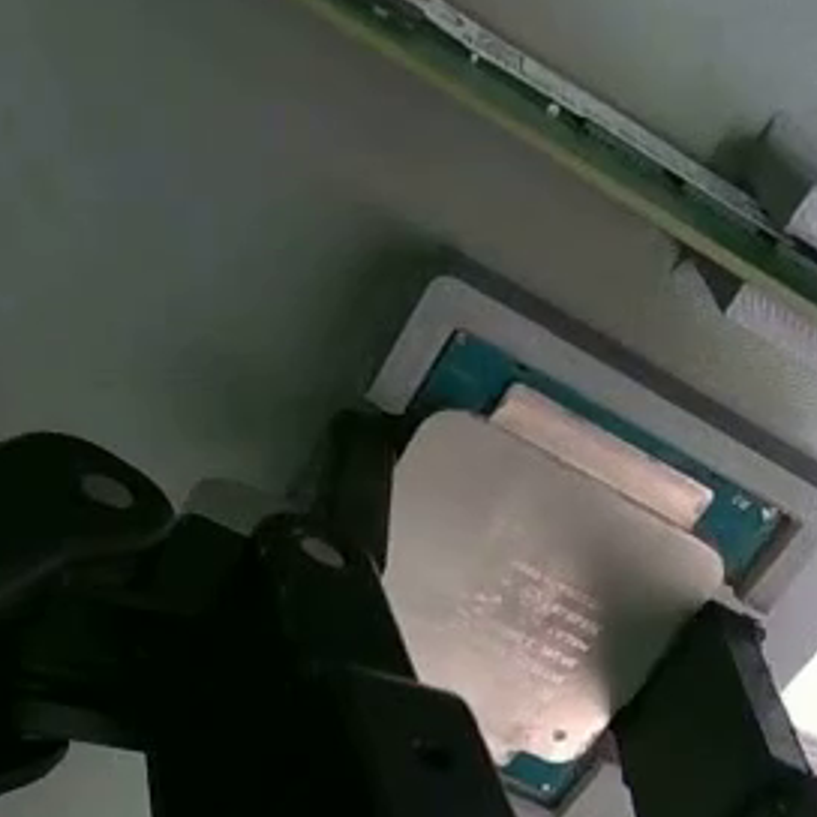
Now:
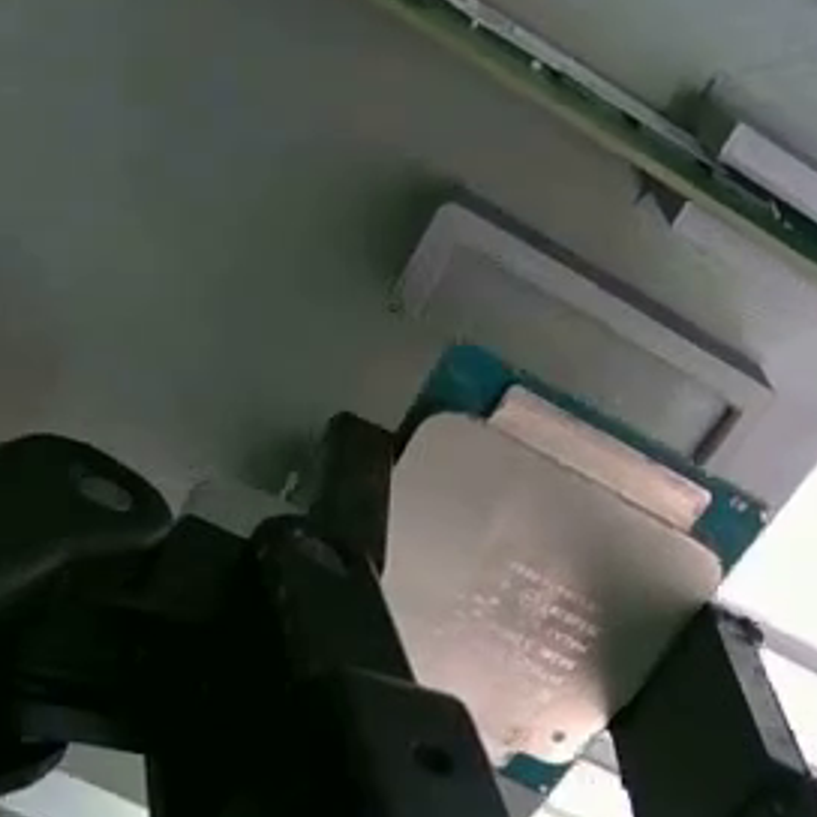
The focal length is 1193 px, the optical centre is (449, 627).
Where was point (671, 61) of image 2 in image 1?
[719, 99]
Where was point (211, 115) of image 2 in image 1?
[149, 164]
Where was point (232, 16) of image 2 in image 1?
[172, 43]
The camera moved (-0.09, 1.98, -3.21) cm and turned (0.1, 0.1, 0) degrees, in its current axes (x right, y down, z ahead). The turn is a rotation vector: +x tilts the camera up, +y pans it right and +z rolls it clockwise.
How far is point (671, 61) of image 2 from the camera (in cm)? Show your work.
In image 1: (719, 99)
Lens distortion: small
With the camera's turn undone = (719, 99) rotated by (-0.1, -0.1, 0) degrees = (717, 102)
Disparity in x = 717 - 671 = 46 px
Pixels from centre = 717 - 449 = 268 px
Depth = (focal length · move right - pixels from centre · move ahead) / disparity = (1193 · (-0.09) - 268 · (-3.21)) / 46 = (-107.37 - (-860.28)) / 46 = 752.91 / 46 = 16.4 cm
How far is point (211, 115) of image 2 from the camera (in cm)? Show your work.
In image 1: (149, 164)
Lens distortion: small
With the camera's turn undone = (149, 164) rotated by (-0.1, -0.1, 0) degrees = (147, 166)
Disparity in x = 147 - 211 = -64 px
Pixels from centre = 147 - 449 = -302 px
Depth = (focal length · move right - pixels from centre · move ahead) / disparity = (1193 · (-0.09) - (-302) · (-3.21)) / (-64) = (-107.37 - 969.42) / (-64) = -1076.79 / (-64) = 16.8 cm
